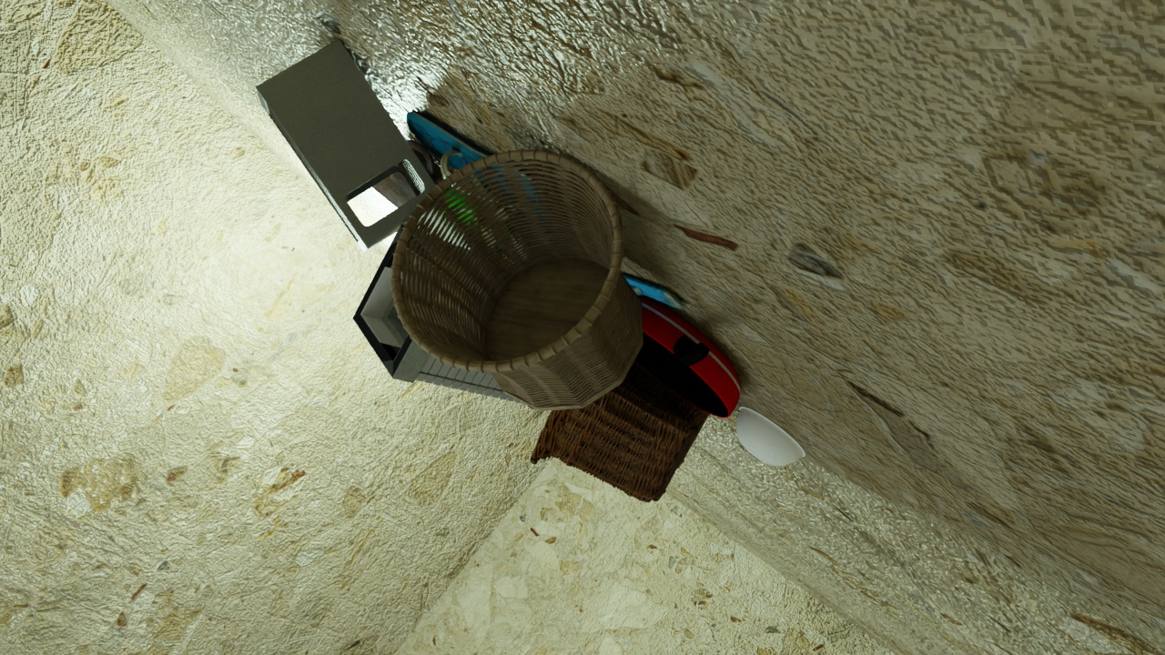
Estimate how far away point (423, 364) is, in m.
1.015
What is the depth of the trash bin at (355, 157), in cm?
107.0
